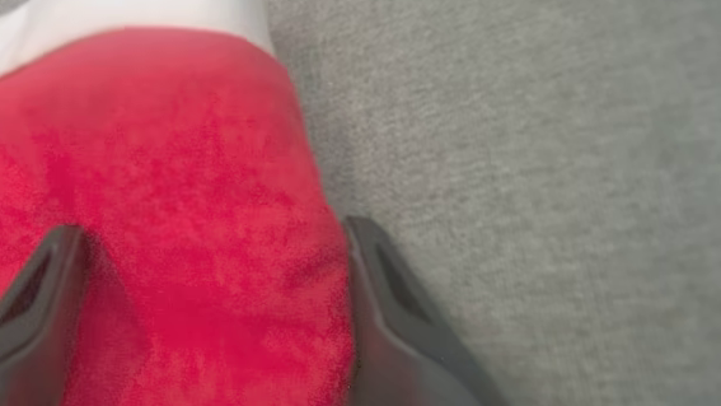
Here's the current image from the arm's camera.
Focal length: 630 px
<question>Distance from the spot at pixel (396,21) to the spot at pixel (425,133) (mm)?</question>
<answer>22</answer>
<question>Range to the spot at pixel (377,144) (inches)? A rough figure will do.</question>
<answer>4</answer>
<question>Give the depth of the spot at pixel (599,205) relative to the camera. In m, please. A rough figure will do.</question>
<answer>0.09</answer>
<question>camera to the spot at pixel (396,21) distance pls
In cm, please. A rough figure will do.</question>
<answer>11</answer>
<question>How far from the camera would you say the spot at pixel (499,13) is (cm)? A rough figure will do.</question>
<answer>11</answer>
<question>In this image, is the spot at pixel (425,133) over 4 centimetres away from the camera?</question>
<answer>yes</answer>
